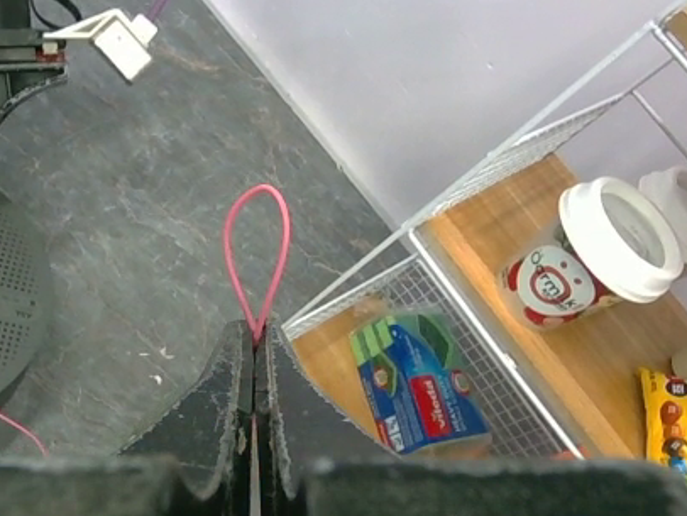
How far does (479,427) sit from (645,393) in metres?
0.20

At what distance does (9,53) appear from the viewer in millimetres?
392

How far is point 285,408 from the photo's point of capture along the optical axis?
0.10m

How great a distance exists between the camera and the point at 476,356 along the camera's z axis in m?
0.65

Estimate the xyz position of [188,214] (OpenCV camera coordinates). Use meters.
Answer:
(-0.149, -0.042, 0.626)

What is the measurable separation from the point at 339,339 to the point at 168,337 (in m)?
0.17

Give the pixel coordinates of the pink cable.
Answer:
(229, 244)

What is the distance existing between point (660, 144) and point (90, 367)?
52.5 cm

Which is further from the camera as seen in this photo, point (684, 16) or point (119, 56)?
point (119, 56)

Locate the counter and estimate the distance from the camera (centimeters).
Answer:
(148, 190), 61.2 centimeters

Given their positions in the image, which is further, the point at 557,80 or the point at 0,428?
the point at 557,80

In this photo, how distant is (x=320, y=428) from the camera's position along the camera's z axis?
88 mm

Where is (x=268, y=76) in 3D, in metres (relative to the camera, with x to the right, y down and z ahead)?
(-0.092, -0.219, 0.797)

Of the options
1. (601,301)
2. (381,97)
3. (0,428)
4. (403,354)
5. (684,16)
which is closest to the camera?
(684,16)

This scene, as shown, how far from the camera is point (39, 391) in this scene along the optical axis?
46.6cm

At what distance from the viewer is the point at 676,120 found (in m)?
0.61

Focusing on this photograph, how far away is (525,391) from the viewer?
0.39 m

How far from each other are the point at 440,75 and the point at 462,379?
12.51 inches

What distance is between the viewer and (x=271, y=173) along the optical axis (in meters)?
0.72
